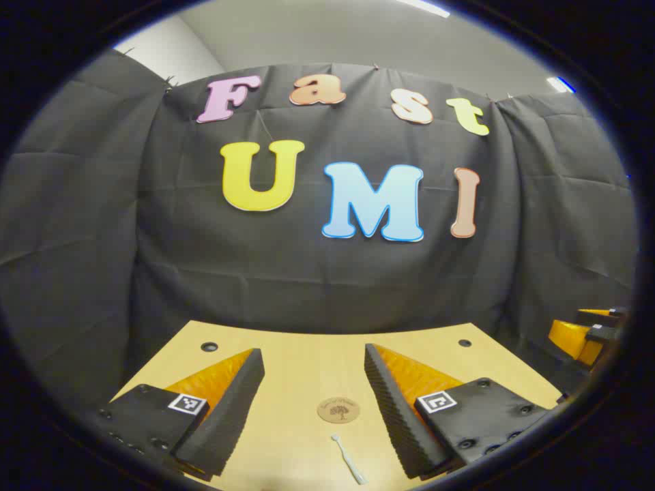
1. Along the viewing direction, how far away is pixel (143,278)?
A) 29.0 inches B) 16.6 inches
A)
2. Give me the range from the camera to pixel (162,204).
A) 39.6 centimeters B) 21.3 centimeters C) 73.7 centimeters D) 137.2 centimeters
C)
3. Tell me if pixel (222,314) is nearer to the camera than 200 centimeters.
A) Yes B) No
A)
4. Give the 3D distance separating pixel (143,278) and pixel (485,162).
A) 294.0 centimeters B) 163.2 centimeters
B)
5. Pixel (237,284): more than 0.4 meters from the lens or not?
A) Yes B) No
A)
